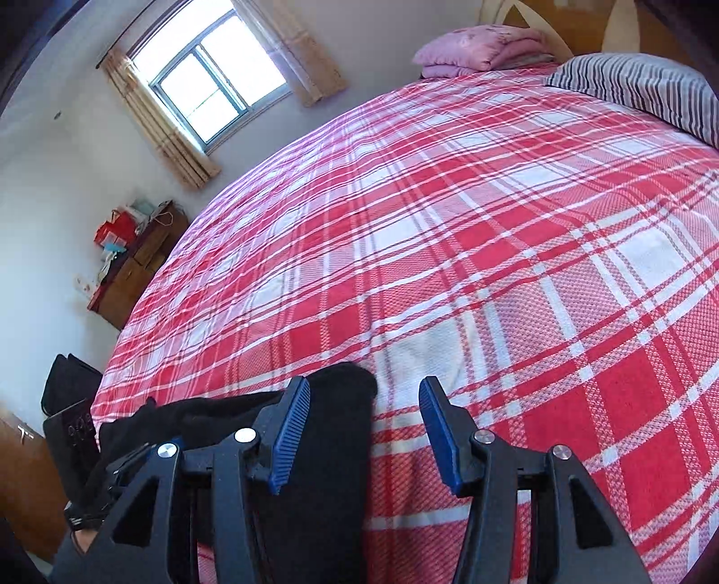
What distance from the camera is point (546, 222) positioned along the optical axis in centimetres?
16.4

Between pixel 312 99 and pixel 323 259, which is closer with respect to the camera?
pixel 323 259

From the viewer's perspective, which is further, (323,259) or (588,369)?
(323,259)

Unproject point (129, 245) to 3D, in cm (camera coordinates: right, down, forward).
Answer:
(-193.7, -52.7, 163.5)

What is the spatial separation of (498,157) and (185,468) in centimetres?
39.0

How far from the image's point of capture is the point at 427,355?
154mm

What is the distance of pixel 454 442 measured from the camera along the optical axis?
7.3cm

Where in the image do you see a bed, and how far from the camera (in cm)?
[494, 270], 15.9 cm

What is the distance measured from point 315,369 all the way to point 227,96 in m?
2.492

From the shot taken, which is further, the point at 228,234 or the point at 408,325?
the point at 228,234

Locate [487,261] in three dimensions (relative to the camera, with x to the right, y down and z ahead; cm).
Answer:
(8.4, -3.2, 17.1)

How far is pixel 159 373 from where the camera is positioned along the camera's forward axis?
366 mm

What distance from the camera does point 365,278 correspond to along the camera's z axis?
0.244 m

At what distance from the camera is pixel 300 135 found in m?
1.861

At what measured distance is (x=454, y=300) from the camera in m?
0.163

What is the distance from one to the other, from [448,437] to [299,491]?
0.333 feet

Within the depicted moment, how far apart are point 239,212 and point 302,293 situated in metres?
0.563

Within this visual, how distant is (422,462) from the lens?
0.394 ft
